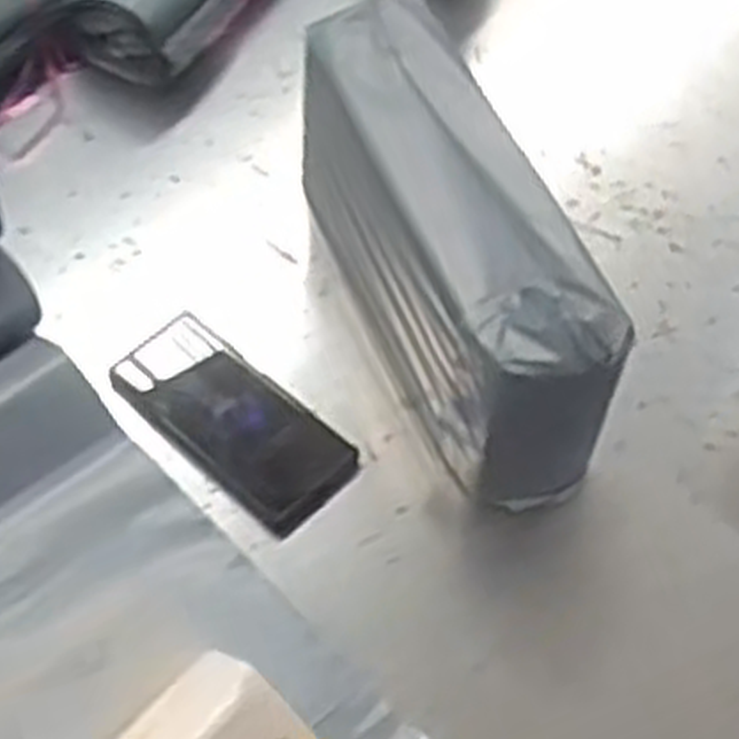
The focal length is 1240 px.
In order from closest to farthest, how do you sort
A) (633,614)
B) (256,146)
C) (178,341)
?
(633,614)
(178,341)
(256,146)

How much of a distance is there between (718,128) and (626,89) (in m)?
0.081

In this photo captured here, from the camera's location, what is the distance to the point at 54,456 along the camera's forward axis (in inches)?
29.37

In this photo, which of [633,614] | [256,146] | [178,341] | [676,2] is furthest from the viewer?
[676,2]

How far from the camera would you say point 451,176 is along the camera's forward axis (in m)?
0.741

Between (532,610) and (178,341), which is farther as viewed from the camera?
(178,341)

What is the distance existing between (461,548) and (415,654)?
77 millimetres

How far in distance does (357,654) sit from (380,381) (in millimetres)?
219

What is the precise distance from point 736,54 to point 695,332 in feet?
0.995

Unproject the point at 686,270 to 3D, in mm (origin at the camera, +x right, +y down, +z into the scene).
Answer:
(218, -67, 887)

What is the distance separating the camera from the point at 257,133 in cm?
95.0

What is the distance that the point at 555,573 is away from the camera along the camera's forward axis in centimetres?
74.7

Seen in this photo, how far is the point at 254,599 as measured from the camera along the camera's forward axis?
700 mm

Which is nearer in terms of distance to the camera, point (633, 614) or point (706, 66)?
point (633, 614)

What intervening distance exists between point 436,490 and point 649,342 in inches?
7.10

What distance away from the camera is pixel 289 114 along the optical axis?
0.957m

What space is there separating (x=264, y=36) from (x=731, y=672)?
0.627m

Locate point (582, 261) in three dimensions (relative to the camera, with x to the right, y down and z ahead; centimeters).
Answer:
(11.9, -6.0, 71.9)

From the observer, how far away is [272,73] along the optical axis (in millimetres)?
996

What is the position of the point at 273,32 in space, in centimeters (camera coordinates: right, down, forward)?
(-8.0, -27.6, 103.8)

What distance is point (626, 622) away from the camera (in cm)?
72.6

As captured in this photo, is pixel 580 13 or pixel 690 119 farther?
pixel 580 13

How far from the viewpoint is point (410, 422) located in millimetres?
826
